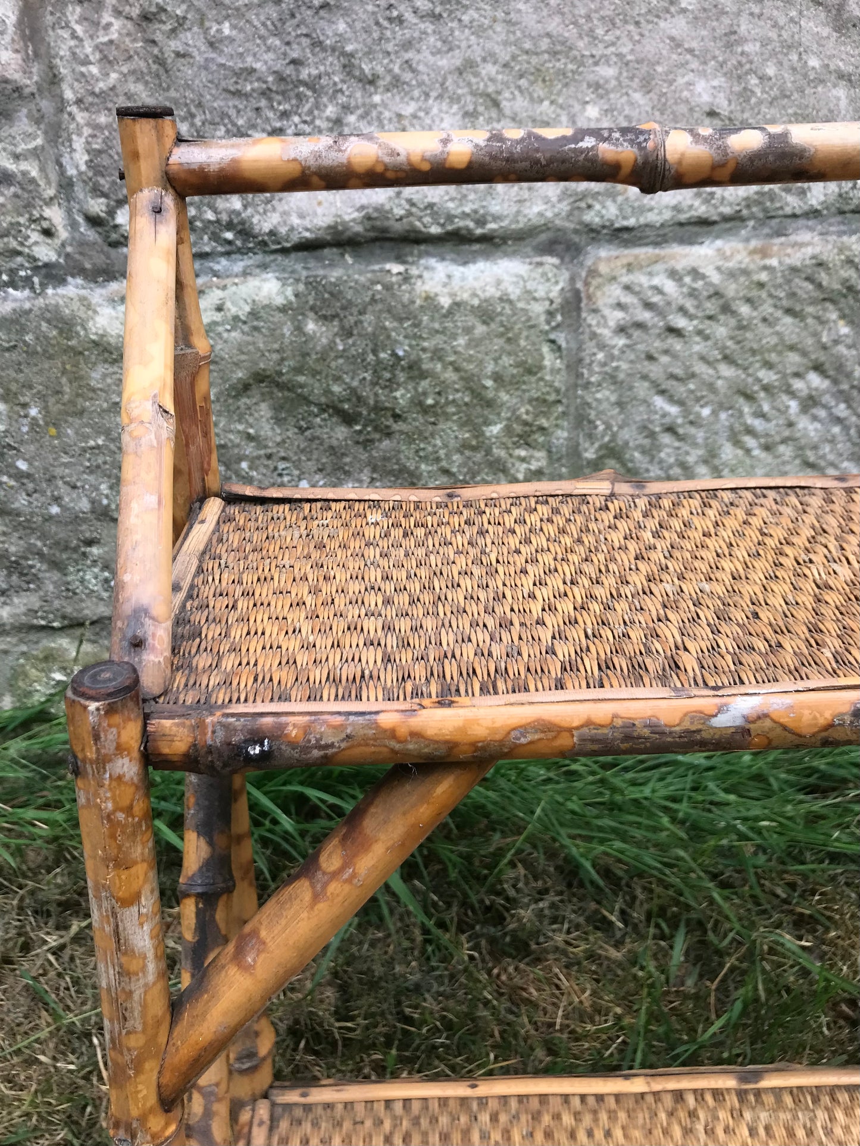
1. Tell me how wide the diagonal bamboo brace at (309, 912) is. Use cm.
~3.3 cm
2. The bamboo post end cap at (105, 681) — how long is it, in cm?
~3.0 cm
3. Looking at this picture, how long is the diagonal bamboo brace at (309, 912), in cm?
~21.5 cm
